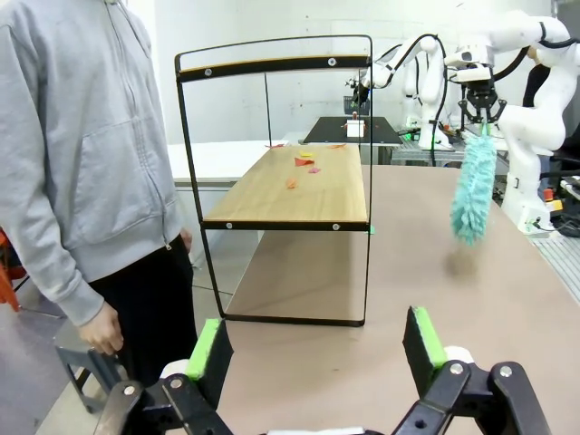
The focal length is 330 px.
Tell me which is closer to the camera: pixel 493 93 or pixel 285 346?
pixel 285 346

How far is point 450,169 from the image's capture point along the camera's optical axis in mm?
1039

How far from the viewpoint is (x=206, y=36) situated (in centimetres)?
220.8

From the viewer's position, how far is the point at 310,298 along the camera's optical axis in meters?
0.494

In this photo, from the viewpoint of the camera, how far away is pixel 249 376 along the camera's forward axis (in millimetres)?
366

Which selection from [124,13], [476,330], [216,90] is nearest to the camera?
[476,330]

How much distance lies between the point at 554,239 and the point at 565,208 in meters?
0.258

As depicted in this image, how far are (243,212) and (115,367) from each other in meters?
0.901

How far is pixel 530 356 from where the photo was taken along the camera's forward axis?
33.5 centimetres

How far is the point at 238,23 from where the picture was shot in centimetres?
286.4

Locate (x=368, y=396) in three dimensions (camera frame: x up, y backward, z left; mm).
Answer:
(-181, -329, -80)

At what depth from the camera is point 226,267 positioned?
6.832ft

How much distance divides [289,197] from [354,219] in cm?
10.9

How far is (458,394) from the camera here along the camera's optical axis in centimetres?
8.0

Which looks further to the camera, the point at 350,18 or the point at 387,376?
the point at 350,18

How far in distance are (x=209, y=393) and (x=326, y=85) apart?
11.430ft

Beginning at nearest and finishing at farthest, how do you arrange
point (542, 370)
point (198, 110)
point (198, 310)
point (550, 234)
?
point (542, 370), point (550, 234), point (198, 310), point (198, 110)

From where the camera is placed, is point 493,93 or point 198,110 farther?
point 198,110

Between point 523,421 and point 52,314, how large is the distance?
2.323 meters

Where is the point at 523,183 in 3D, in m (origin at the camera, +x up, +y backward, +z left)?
(0.156, -0.834, -0.698)

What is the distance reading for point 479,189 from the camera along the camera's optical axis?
0.477 metres

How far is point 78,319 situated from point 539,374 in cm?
70.6

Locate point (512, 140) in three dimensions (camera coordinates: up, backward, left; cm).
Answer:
(29.0, -83.0, -66.5)
